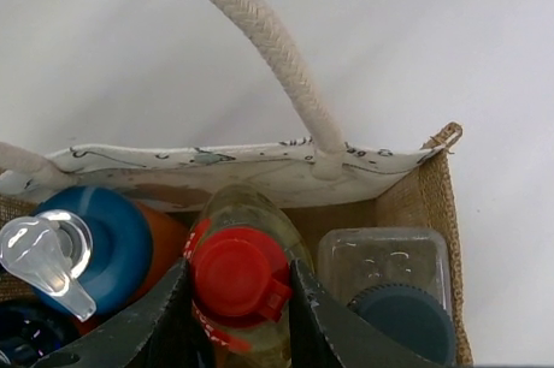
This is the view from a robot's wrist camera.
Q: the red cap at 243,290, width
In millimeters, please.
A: 27 mm
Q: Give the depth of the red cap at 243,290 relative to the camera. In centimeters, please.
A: 13.2 cm
